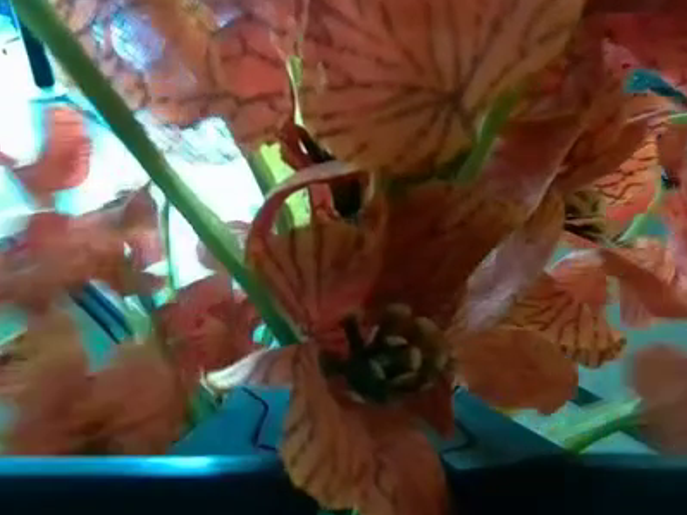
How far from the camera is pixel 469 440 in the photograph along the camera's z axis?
6.3 centimetres

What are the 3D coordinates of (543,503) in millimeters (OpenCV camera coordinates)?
(14, 17, 40)

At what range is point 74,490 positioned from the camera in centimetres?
3.2

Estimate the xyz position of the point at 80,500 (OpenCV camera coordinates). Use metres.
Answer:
(-0.016, 0.015, 0.032)

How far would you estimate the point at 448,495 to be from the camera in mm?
57

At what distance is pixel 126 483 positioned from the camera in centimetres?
3.3

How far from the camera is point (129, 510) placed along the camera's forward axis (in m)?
0.033

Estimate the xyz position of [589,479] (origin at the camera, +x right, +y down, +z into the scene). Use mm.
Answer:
(15, 14, 37)

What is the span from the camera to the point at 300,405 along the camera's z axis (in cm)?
7.0

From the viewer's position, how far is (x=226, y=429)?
0.206ft

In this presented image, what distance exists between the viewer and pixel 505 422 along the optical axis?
6.8 centimetres

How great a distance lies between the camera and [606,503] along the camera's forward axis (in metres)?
0.036
